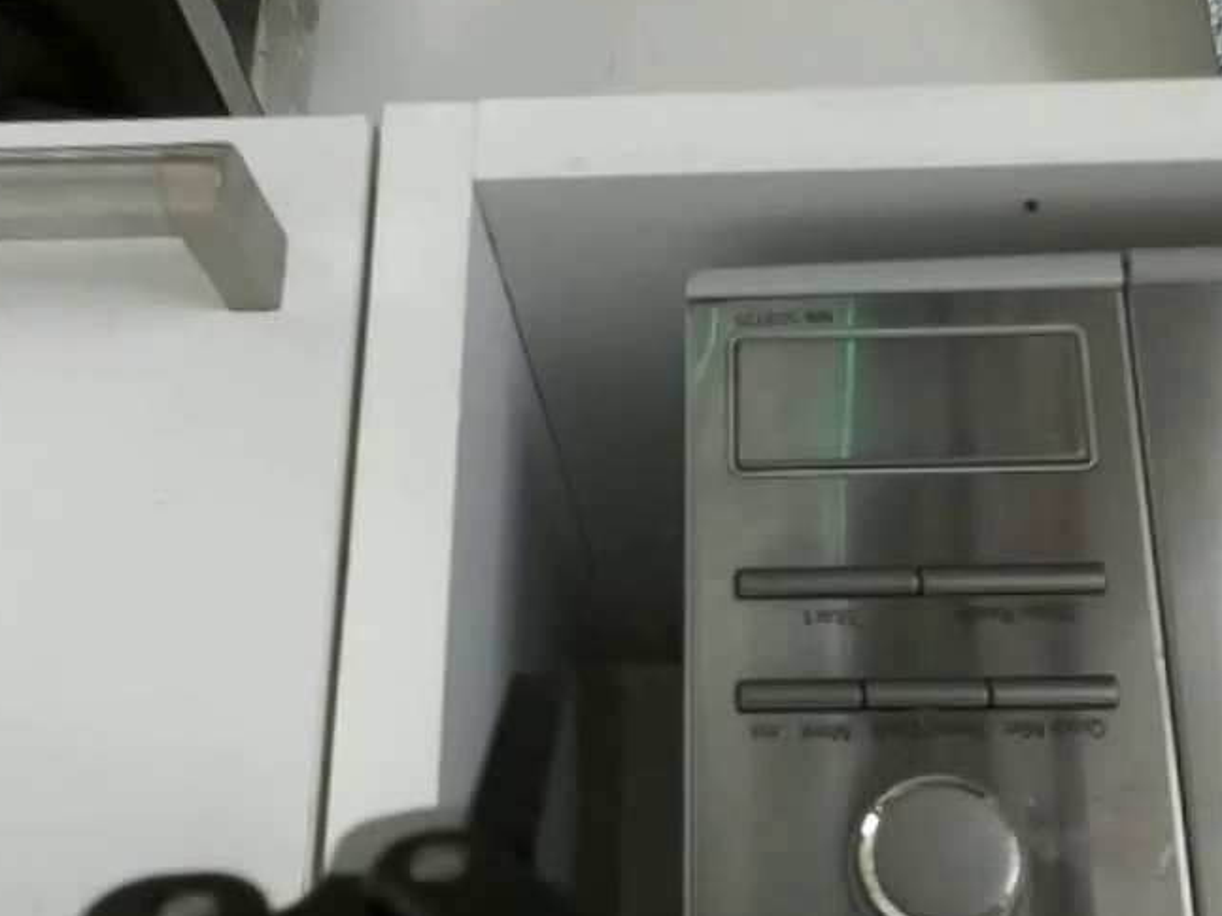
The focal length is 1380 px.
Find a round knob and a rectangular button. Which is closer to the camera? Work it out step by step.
Round knob: at (939, 869), depth ≈ 22.6 cm
Rectangular button: at (771, 694), depth ≈ 24.9 cm
Compare the depths: 22.6 < 24.9
Answer: round knob
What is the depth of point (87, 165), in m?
0.241
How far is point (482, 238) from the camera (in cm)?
28.4
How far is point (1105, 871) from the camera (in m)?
0.236
